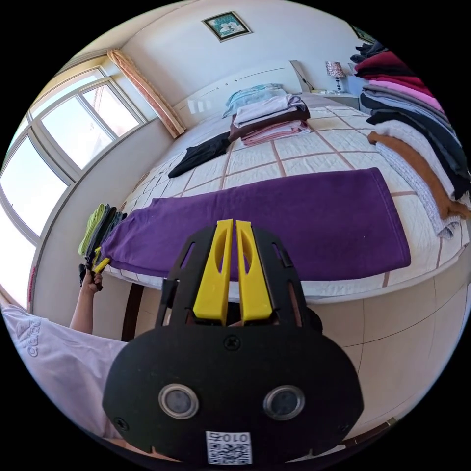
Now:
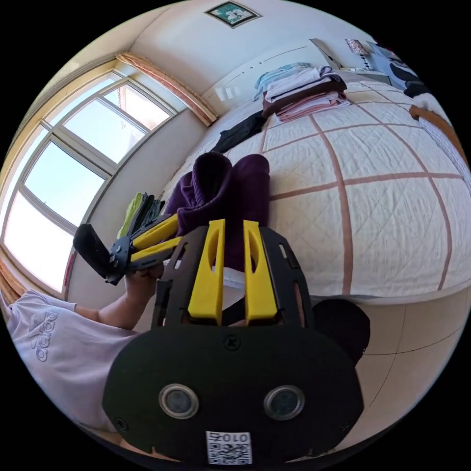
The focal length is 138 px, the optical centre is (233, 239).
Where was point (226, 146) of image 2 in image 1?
[192, 164]
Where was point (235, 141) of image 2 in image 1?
[200, 160]
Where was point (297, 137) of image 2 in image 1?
[257, 163]
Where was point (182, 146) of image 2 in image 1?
[147, 157]
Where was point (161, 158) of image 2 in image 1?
[125, 168]
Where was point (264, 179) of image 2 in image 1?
moved
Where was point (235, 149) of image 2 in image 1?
[200, 168]
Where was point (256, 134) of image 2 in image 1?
[221, 156]
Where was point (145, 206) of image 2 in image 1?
[107, 218]
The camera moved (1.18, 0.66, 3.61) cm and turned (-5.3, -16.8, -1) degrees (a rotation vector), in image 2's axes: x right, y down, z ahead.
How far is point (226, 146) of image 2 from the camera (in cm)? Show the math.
In image 1: (192, 164)
Lens distortion: too large to triangulate
Depth ~ 48.4 cm
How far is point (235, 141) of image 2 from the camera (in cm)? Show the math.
In image 1: (200, 160)
Lens distortion: too large to triangulate
Depth ~ 45.8 cm
